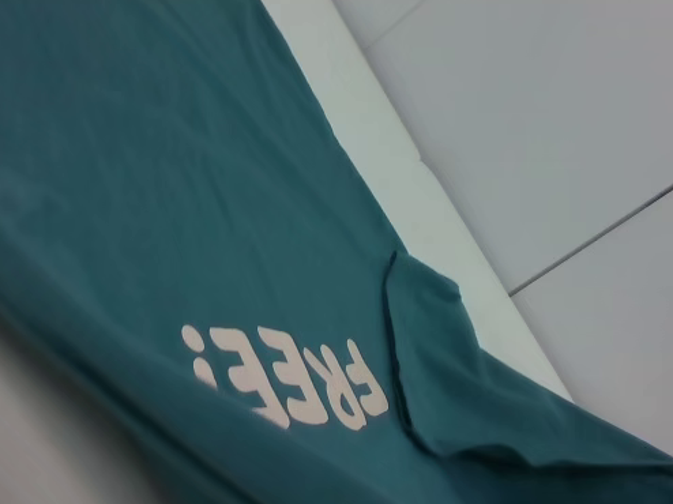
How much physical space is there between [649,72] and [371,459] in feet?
2.191

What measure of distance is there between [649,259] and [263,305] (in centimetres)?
59.8

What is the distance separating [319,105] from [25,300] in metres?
0.480

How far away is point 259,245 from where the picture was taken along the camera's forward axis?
0.469 metres

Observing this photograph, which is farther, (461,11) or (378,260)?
(461,11)

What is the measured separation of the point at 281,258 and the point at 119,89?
0.130 meters

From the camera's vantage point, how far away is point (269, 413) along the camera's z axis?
372 mm

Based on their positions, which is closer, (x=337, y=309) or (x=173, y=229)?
(x=173, y=229)

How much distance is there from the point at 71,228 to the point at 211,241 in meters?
0.102

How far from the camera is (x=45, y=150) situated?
350mm

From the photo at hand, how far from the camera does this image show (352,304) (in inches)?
20.88

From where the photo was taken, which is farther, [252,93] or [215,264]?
[252,93]

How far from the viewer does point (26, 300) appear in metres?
0.284

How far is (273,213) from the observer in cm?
51.3

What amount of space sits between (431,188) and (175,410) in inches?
26.97

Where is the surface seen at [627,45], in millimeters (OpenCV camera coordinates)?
(325, -232, 946)

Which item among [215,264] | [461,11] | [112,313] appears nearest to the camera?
[112,313]

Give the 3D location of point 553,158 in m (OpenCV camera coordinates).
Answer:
(0.249, -0.107, 0.964)

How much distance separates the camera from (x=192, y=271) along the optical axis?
39.0 cm

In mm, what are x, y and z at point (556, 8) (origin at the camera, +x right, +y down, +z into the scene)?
(259, -287, 992)

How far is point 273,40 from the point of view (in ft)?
2.444

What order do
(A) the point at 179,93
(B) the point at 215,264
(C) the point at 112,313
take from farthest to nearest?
(A) the point at 179,93, (B) the point at 215,264, (C) the point at 112,313

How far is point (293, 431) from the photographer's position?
0.381 m
